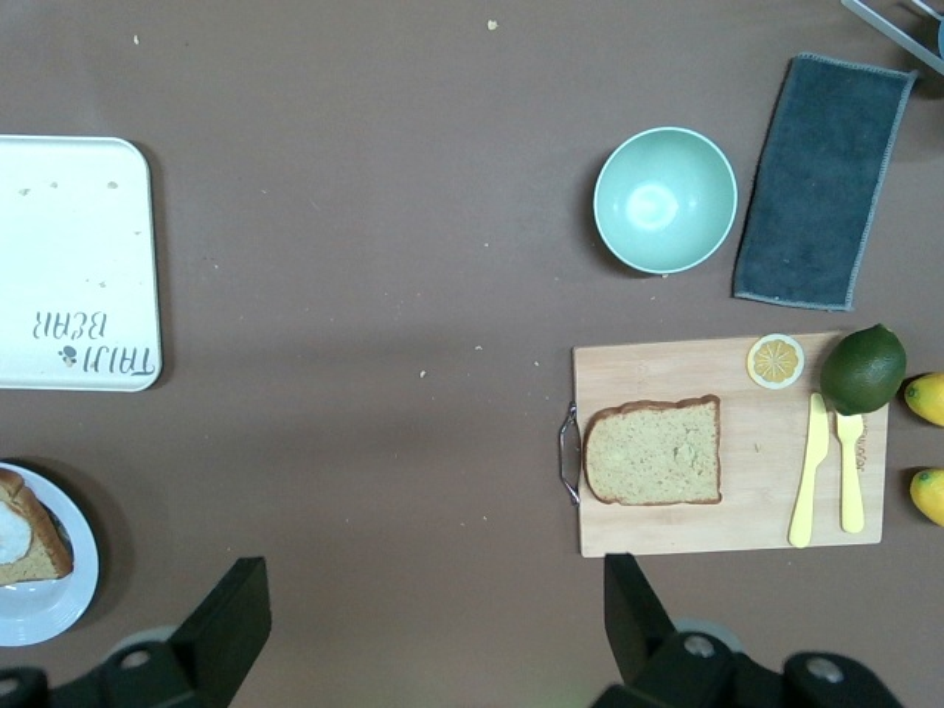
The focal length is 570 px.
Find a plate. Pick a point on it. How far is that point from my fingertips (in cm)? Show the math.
Where the fingertips would meet: pixel (437, 564), depth ≈ 16.4 cm
Plate: pixel (80, 331), depth ≈ 61.5 cm
Forward = object depth - fingertip depth = 61.5 - 16.4 = 45.1 cm
Right of the fingertips ≈ -41.8 cm
Down from the fingertips ≈ -8.7 cm
Distance = √(forward² + right² + down²) = √(45.1² + (-41.8)² + (-8.7)²) = 62.1 cm
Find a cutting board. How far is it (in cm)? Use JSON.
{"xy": [761, 421], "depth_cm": 59.8}
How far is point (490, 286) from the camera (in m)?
0.595
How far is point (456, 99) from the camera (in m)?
0.565
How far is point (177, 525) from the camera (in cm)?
65.1
